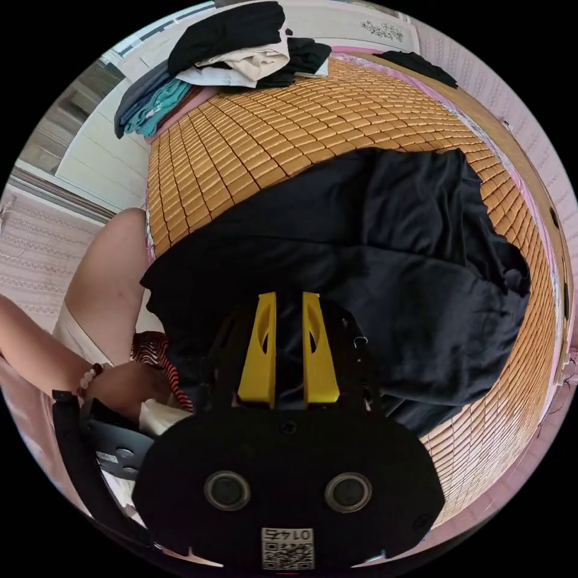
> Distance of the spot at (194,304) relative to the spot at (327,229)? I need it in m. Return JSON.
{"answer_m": 0.160}
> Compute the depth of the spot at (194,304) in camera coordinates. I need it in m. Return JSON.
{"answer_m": 0.170}
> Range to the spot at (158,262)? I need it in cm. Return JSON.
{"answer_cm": 18.3}
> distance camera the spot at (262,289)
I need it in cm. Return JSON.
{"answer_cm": 16.0}
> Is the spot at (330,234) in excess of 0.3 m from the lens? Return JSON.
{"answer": false}
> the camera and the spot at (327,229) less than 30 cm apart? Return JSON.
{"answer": true}
